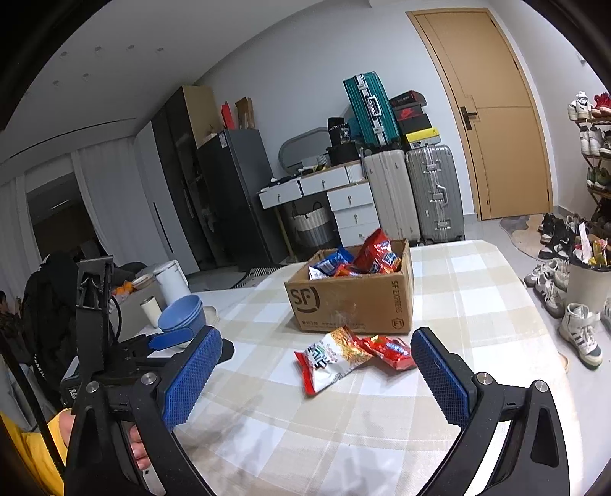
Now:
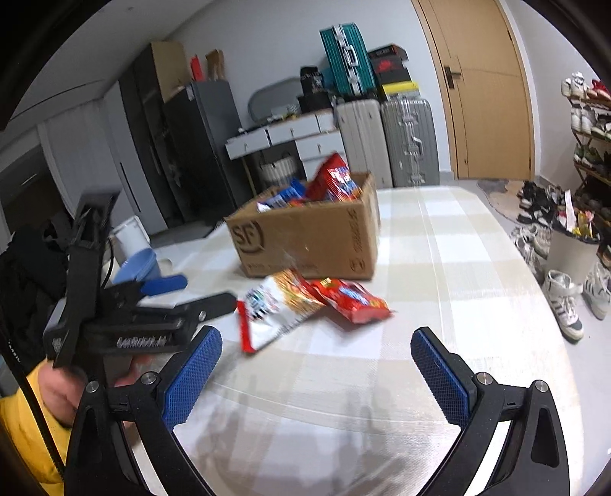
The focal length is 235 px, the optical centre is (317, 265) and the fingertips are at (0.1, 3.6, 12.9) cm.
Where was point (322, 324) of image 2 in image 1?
[370, 371]
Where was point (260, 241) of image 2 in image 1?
[315, 302]
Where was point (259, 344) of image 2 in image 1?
[320, 388]
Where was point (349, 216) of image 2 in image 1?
[392, 286]
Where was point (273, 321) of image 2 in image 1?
[331, 370]
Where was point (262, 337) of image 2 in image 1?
[323, 382]
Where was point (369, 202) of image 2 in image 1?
[407, 270]
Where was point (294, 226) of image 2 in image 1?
[346, 292]
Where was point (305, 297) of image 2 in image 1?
[358, 351]
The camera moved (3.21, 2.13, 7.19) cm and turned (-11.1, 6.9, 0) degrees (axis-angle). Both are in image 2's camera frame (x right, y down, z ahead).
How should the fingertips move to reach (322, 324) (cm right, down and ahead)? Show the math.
Same point in image 1: (370, 371)
Lens distortion: too large to triangulate
Depth ≈ 28.0 cm
Right of the camera ≈ 0.6 cm
Down from the camera ≈ 7.2 cm
Offset = (right, down, depth) − fingertips = (0.6, 7.2, 28.0) − (0.1, 3.6, 12.9) = (0.5, 3.6, 15.1) cm
Between the fingers? no
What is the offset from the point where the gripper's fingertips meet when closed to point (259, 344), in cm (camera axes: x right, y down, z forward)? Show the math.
Same point in image 1: (320, 388)
Lens distortion: too large to triangulate
Depth ≈ 25.8 cm
Right of the camera ≈ -6.7 cm
Down from the camera ≈ 9.2 cm
Offset = (right, down, depth) − fingertips = (-6.7, 9.2, 25.8) − (0.1, 3.6, 12.9) = (-6.8, 5.6, 12.9) cm
Between the fingers? no
